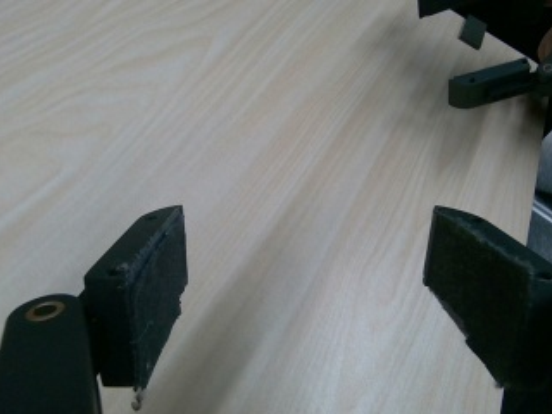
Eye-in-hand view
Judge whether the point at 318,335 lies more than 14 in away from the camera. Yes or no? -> no
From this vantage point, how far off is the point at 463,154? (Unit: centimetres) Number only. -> 25.7
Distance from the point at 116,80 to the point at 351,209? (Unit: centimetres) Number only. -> 14.7
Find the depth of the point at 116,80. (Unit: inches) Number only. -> 8.1
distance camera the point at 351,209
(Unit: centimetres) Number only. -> 20.6
